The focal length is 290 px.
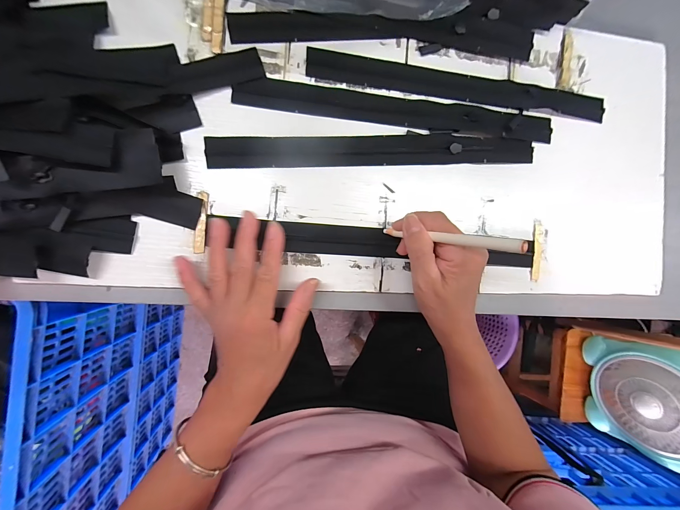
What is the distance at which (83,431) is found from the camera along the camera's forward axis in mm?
536

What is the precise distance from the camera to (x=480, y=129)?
32.0 centimetres

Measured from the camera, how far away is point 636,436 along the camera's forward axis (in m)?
0.64

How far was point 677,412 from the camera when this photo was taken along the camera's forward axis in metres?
0.55

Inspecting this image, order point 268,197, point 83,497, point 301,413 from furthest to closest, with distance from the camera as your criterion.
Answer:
point 83,497
point 301,413
point 268,197

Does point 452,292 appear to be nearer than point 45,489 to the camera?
Yes

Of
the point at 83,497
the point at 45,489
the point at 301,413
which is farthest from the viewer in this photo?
the point at 83,497

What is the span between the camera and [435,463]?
28.2 cm

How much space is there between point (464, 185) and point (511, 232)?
7.9 cm

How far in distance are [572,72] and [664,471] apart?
93.6 centimetres

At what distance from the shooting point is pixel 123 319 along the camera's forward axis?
0.63 meters

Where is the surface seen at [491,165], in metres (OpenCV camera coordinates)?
(0.169, -0.099, 0.323)

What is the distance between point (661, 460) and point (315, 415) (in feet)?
2.41

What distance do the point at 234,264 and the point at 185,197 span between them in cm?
8.5

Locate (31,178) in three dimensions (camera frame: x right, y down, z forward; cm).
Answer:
(-24.0, -5.9, 22.7)

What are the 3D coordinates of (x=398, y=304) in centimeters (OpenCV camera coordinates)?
(6.4, 5.3, 31.5)

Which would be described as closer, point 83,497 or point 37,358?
point 37,358

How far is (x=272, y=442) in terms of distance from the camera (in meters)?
0.34

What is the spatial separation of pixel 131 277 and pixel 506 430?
0.40m

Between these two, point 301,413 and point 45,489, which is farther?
point 45,489

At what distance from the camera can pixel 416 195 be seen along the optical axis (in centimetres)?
31.4

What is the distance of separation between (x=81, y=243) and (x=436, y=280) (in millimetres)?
307

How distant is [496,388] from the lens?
0.980 ft
